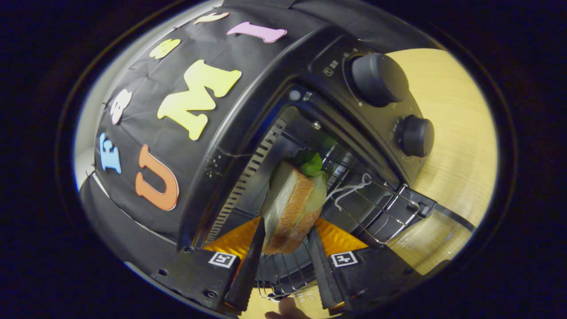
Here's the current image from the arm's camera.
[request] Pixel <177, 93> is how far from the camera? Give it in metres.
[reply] 0.406 metres
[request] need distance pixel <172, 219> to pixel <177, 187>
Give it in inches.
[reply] 8.8 inches
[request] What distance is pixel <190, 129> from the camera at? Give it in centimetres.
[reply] 44.3 centimetres
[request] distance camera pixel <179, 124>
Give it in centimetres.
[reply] 43.3 centimetres
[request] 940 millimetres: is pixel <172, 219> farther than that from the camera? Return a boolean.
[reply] false
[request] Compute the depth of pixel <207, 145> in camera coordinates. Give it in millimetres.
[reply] 460 millimetres
